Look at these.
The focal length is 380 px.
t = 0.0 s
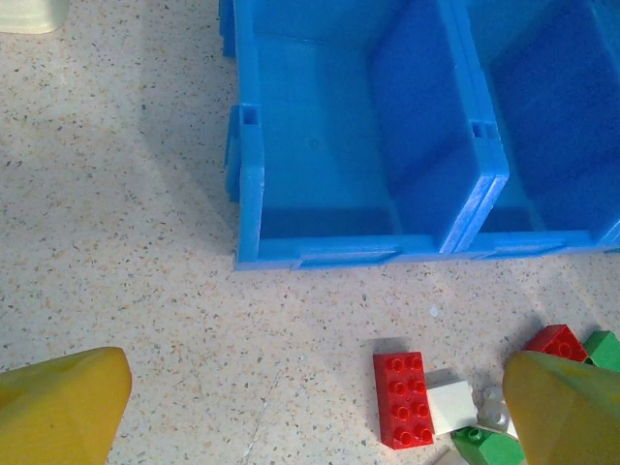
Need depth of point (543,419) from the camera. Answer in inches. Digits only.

3.1

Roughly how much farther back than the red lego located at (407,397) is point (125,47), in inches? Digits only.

1.6

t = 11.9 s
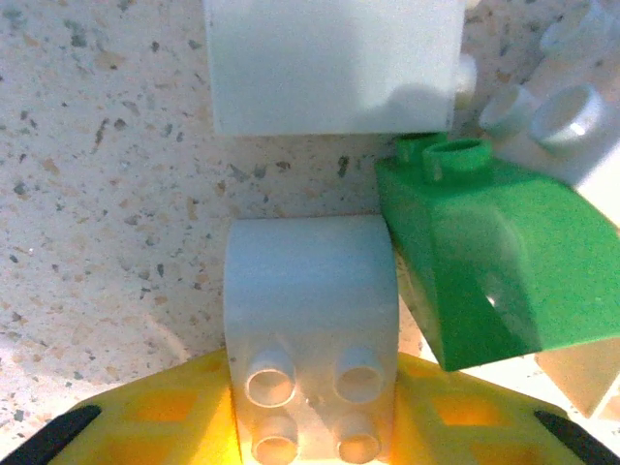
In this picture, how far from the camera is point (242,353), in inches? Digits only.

2.8

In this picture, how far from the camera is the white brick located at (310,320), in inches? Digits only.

2.8

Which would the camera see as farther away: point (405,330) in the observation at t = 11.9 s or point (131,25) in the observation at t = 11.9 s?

point (405,330) in the observation at t = 11.9 s

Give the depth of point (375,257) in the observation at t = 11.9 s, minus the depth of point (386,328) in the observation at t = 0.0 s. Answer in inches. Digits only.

-9.0

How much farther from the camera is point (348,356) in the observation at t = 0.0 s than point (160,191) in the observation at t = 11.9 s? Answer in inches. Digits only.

8.2

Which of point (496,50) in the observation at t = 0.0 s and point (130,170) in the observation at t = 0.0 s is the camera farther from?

point (496,50) in the observation at t = 0.0 s

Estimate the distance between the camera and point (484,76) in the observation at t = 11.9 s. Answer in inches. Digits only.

2.9

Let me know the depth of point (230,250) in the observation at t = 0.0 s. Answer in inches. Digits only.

11.2

